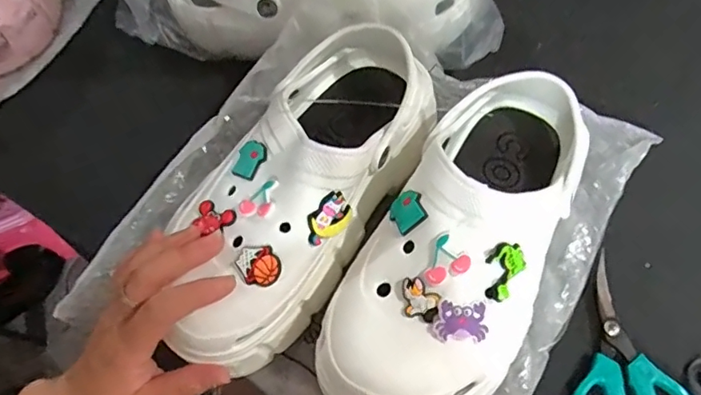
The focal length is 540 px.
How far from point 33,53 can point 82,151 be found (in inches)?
3.77

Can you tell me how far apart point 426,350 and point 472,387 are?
3.6 centimetres

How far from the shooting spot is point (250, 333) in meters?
0.308

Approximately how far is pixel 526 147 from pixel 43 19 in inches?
17.09

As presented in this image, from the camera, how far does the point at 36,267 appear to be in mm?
1194

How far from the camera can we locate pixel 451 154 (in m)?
0.368

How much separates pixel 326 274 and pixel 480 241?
0.102 meters

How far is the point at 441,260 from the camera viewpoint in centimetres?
29.3

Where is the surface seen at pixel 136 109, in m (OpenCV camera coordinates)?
(-0.194, -0.080, 0.486)

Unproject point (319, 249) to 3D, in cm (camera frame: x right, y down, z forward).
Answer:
(-1.8, 3.1, 31.7)

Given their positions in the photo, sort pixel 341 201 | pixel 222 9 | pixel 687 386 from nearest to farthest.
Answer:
pixel 341 201 → pixel 687 386 → pixel 222 9

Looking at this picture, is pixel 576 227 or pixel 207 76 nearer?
pixel 576 227

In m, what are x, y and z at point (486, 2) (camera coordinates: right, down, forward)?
(0.114, -0.164, 0.450)

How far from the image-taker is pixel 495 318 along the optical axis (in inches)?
11.38

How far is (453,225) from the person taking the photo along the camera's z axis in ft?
0.965

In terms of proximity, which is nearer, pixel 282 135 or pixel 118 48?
pixel 282 135

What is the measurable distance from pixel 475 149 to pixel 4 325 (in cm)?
116.6

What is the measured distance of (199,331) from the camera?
0.299 m

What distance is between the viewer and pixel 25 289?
1205 mm

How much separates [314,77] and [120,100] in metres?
0.197

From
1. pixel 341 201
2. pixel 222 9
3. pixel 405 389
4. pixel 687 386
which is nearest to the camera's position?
pixel 405 389

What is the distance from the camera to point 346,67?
1.310ft

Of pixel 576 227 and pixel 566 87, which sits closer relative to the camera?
pixel 566 87
